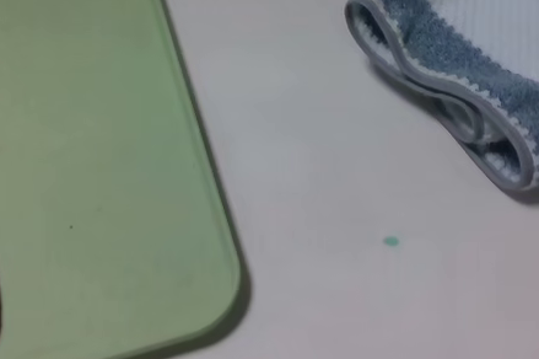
The gap between the jaw tips and the towel at [527, 60] is about 39.4 cm.
Along the tool axis, the tray at [22, 123] sits beyond the tool tip by 32.6 cm.
Measured sideways from the fingers, the position of the tray at [22, 123] is 16.2 cm left.
